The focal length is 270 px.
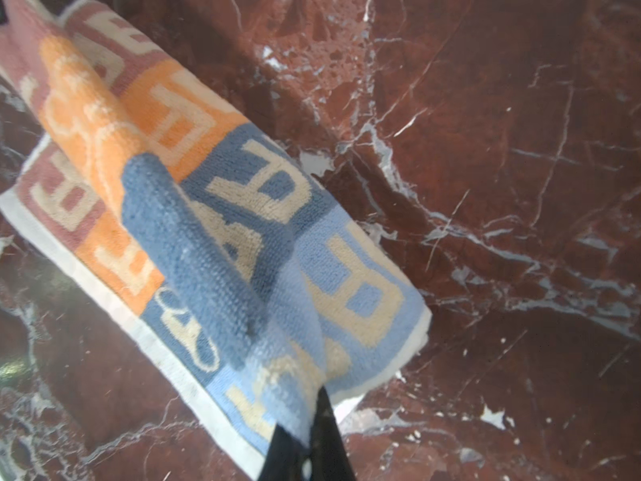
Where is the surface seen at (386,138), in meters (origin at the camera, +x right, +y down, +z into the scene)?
(0.036, -0.052, 0.152)

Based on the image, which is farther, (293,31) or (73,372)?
(73,372)

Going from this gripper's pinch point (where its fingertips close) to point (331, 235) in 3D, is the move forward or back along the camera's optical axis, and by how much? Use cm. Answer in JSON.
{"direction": "forward", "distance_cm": 3.0}

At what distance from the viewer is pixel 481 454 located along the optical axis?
14.6 centimetres

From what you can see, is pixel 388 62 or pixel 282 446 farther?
pixel 388 62

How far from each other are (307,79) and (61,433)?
29.8 cm

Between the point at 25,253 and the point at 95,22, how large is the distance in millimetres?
171

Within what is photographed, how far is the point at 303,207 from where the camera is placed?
123mm

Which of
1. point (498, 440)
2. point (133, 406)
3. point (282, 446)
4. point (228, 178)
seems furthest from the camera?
point (133, 406)

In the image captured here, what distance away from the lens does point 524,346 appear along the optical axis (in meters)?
0.14

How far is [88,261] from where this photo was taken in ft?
0.56

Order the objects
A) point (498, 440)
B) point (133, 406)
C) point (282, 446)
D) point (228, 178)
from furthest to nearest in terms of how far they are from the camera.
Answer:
point (133, 406), point (498, 440), point (228, 178), point (282, 446)

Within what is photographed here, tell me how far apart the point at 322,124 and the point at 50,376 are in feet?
0.88

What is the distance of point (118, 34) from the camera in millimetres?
146

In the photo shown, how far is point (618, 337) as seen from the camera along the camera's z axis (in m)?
0.14

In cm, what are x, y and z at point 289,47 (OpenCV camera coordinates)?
(-1.9, -10.7, 16.1)

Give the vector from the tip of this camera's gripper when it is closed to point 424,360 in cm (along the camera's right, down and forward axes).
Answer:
(6.3, 1.0, 5.6)

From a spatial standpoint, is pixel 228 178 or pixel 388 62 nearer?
pixel 228 178

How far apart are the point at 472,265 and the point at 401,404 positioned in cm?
8.0

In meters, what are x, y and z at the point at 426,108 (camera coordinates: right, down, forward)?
(0.056, -0.066, 0.149)

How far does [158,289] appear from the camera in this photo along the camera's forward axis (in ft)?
0.55

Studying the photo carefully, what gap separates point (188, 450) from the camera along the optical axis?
174mm

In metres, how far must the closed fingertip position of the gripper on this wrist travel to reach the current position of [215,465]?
0.13

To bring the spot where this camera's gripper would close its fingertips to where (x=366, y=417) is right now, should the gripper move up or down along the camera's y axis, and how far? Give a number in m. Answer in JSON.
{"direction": "down", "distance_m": 0.043}

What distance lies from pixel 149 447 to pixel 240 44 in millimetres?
258

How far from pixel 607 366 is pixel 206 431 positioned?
0.22m

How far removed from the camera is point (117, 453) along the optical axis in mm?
184
